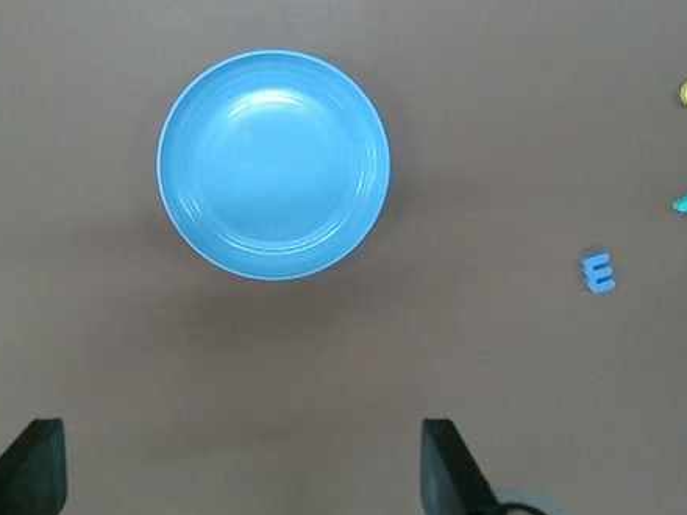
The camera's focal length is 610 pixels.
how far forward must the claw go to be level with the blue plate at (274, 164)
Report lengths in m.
0.377m
